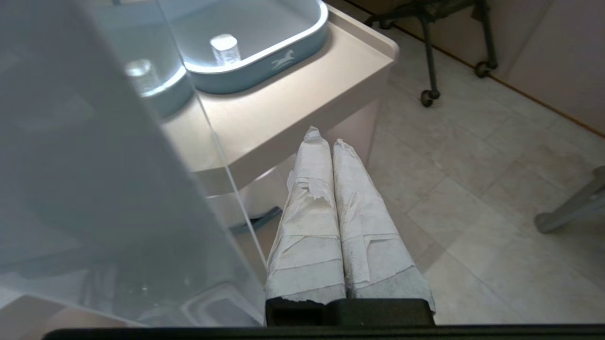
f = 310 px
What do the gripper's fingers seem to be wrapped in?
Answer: White tape
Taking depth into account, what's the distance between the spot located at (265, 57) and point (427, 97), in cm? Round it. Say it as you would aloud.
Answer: one hundred forty-eight centimetres
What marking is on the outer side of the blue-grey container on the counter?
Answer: A white animal-shaped logo
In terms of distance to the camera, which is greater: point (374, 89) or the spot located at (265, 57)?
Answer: point (374, 89)
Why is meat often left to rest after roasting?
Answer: So it keeps its juices when cut
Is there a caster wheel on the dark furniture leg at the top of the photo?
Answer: Yes, the dark leg has caster wheels.
